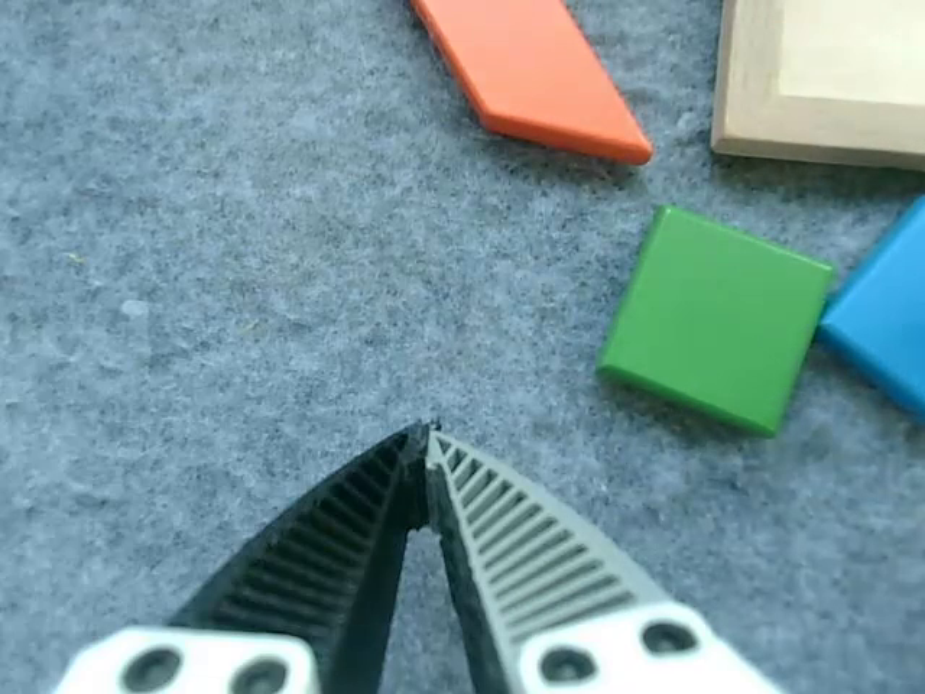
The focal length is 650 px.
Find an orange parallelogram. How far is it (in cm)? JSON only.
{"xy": [528, 73], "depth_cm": 13.1}
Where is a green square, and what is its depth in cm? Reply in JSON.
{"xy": [717, 318], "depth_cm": 12.4}
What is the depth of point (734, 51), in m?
0.129
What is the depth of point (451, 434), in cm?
13.5
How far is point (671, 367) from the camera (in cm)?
12.4
